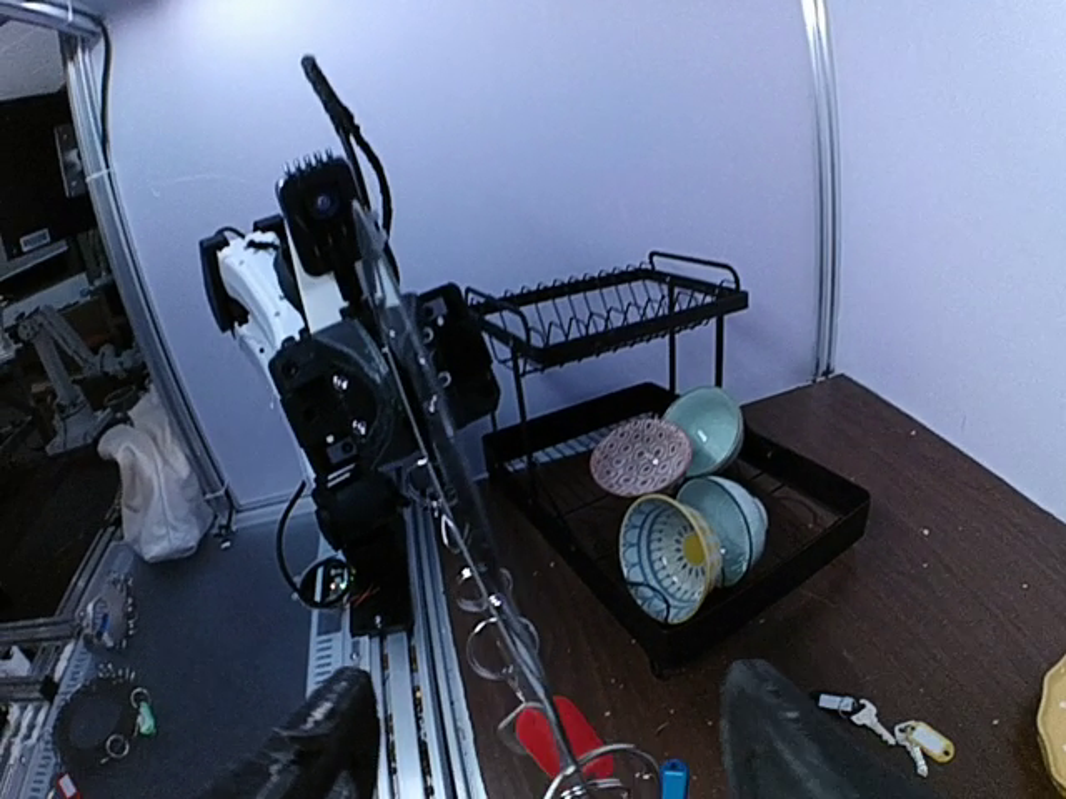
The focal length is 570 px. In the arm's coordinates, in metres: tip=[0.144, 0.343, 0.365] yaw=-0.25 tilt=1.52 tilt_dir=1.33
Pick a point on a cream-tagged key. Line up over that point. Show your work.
Cream-tagged key: pixel (916, 736)
Going straight down, the gripper lands: below the picture
Offset right in the picture ≈ 0.252 m
Offset up in the picture ≈ 0.117 m
Picture right, in the arm's axes = (cos(yaw), sin(yaw)) = (cos(-0.25), sin(-0.25)) = (0.969, -0.247)
Picture up, in the arm's axes = (-sin(yaw), cos(yaw)) = (0.247, 0.969)
Move = offset right · picture right + offset up · picture up = 0.252 · (0.969, -0.247) + 0.117 · (0.247, 0.969) = (0.273, 0.051) m
Target = tip + move = (0.144, 0.343) + (0.273, 0.051) = (0.417, 0.394) m
Length of the move = √(0.273² + 0.051²) = 0.278 m
Lined up before the move (within 0.02 m)? 0.278 ≥ 0.02, so no
